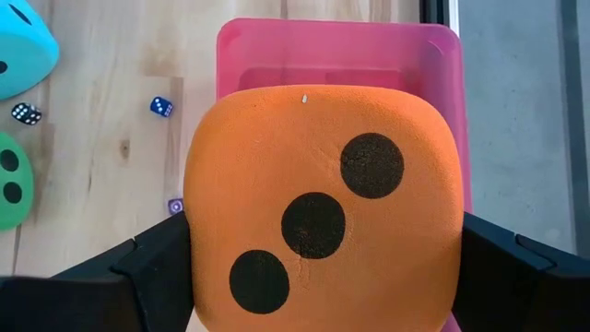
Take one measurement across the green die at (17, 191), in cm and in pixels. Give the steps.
Real span ≈ 6.5 cm
Edges: (17, 143), (17, 225)
Apparent span = 225 − 143 = 82 px
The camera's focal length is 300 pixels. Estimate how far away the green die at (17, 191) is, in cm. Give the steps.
Depth = focal length × real span ÷ apparent span = 300 × 6.5 ÷ 82 = 23.8 cm
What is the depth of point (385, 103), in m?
0.08
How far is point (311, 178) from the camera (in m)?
0.08
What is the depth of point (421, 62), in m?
0.26
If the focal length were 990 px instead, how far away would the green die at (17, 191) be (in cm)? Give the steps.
Depth = focal length × real span ÷ apparent span = 990 × 6.5 ÷ 82 = 78.5 cm
